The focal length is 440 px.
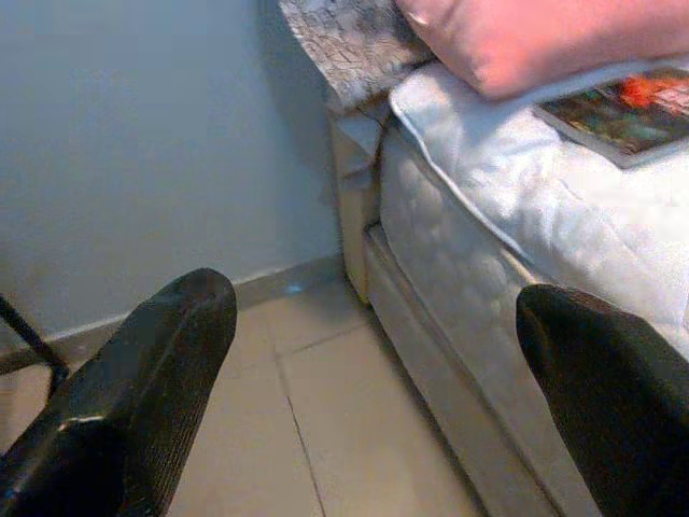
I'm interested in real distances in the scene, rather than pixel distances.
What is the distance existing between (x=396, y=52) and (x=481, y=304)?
0.398 meters

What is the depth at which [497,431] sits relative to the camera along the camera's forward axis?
2.014ft

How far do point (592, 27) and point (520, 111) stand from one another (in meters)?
0.121

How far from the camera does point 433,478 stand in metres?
0.811

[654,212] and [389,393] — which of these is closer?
[654,212]

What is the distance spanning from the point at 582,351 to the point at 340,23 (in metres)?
0.667

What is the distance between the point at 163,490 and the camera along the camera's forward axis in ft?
0.229

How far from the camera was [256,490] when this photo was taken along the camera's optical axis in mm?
830

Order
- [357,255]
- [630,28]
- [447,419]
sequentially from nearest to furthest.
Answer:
[630,28]
[447,419]
[357,255]

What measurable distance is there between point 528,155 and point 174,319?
518 millimetres

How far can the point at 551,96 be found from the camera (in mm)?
535

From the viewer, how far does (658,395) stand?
61 mm

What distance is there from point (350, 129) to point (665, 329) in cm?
47.5

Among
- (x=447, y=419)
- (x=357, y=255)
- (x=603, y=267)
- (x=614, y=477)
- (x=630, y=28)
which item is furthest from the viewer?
(x=357, y=255)

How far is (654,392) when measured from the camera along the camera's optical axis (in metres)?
0.062

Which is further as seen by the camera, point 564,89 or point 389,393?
point 389,393

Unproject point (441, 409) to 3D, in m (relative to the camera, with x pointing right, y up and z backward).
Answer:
(0.178, -0.287, -0.800)

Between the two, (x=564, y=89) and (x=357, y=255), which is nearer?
(x=564, y=89)

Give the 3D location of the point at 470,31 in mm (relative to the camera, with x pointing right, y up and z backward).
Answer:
(155, 272, -534)

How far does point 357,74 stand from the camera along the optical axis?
2.132 feet

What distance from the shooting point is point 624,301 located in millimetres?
381

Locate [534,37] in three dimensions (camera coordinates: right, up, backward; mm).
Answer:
(222, 253, -509)
